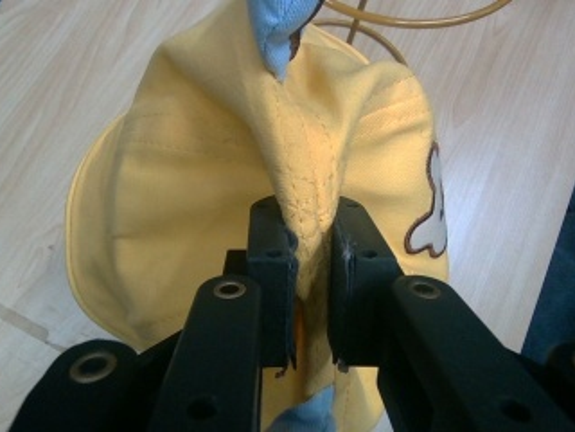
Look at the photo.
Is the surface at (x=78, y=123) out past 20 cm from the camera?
Yes.
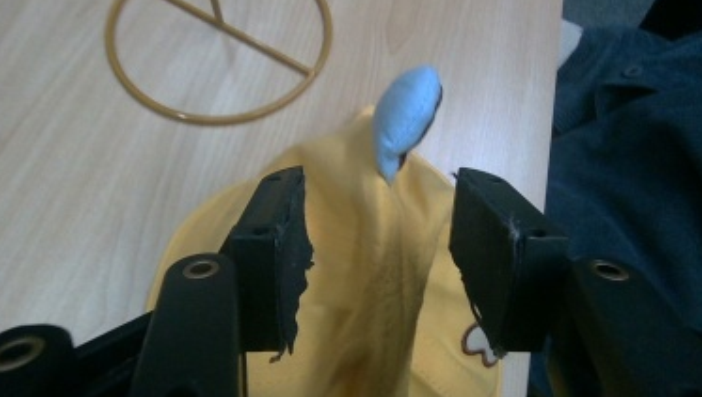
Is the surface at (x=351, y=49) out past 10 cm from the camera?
Yes.
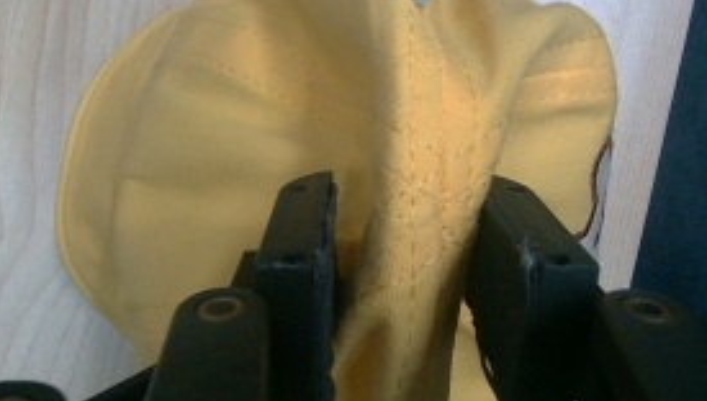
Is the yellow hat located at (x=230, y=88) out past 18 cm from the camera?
No.
